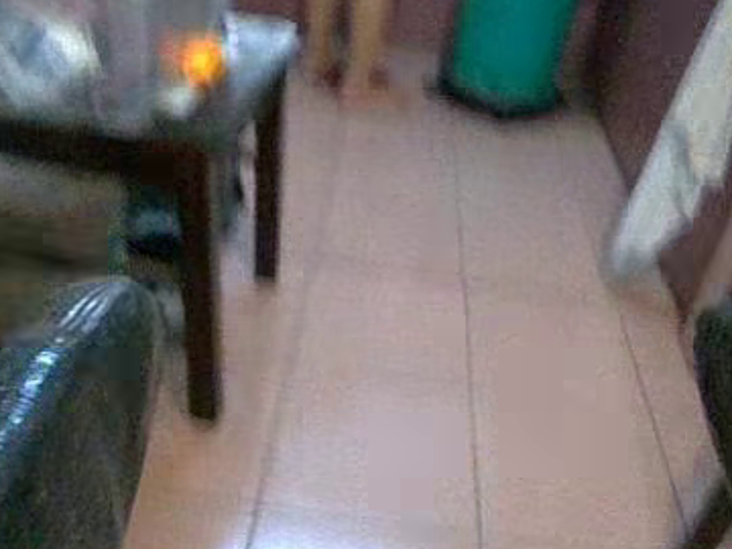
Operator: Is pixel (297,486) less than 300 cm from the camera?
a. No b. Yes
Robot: b
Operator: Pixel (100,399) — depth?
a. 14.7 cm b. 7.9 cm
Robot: b
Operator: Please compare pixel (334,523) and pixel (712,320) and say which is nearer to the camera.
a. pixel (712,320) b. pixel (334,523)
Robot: a
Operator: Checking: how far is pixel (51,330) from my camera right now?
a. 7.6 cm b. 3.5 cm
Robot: a
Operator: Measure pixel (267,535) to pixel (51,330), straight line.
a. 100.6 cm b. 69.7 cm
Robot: a
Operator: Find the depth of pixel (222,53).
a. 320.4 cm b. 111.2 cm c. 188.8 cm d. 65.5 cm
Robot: b
